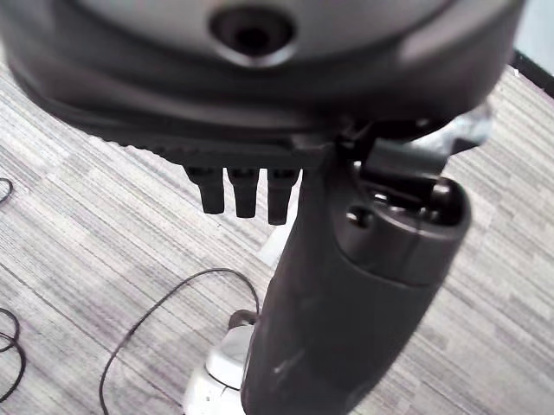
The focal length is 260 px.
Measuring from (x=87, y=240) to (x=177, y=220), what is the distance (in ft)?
0.661

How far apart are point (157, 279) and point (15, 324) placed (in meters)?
0.296

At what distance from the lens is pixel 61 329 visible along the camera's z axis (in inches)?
21.40

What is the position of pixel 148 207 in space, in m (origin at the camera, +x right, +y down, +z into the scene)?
(-0.320, -0.029, 0.630)

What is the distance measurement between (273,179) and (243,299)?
0.558 m

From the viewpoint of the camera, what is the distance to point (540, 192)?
80.6 cm

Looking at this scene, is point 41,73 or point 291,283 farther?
point 291,283

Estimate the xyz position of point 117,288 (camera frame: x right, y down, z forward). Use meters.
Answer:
(-0.364, 0.156, 0.579)

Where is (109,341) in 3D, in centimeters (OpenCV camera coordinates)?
(-36.5, 26.3, 55.3)

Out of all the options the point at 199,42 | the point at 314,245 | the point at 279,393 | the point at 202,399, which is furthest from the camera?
the point at 202,399

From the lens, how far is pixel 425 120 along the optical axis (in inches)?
1.86

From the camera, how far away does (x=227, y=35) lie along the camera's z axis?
0.124 ft

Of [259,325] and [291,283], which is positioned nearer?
[291,283]

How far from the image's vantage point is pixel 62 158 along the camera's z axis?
2.053 ft

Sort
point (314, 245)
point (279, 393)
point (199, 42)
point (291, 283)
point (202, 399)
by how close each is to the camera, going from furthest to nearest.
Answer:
point (202, 399) > point (279, 393) > point (291, 283) > point (314, 245) > point (199, 42)

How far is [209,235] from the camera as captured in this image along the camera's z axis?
25.06 inches

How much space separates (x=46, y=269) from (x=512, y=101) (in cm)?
146.1

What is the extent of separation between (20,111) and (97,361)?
0.650 meters

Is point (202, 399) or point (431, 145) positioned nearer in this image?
point (431, 145)

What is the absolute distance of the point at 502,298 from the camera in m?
0.704

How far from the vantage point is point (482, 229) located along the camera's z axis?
741 mm

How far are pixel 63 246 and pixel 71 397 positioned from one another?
317 millimetres

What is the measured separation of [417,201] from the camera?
0.056m
